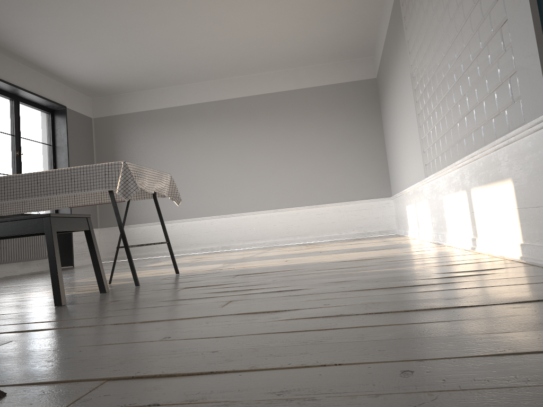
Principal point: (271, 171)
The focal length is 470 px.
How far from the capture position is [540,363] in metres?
0.77

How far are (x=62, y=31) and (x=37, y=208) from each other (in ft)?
9.79

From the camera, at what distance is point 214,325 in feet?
4.60

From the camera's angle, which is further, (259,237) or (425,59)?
(259,237)

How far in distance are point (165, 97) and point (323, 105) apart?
2842 mm

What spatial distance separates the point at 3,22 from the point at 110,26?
1.19m

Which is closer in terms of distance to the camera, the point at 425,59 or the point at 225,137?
the point at 425,59

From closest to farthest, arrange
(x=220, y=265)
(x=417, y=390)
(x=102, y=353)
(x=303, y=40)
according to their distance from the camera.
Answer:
(x=417, y=390)
(x=102, y=353)
(x=220, y=265)
(x=303, y=40)

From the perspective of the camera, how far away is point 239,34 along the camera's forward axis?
257 inches

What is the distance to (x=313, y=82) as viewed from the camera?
8074mm

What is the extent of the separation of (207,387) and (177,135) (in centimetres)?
774

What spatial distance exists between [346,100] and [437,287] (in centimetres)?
652

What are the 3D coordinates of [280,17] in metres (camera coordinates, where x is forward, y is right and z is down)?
(6.15, 0.12, -2.01)

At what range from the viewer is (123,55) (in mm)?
6850

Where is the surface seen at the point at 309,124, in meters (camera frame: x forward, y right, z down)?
(8.00, 0.66, -0.81)

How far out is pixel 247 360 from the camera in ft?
3.15

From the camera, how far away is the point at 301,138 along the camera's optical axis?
800cm

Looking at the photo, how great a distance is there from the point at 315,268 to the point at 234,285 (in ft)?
2.26

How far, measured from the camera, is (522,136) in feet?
6.81

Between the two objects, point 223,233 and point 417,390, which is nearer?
point 417,390

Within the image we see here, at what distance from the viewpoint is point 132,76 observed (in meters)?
7.73

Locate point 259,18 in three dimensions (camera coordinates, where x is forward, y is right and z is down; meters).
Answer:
(6.10, -0.16, -1.99)

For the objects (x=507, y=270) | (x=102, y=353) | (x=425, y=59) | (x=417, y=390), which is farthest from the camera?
(x=425, y=59)
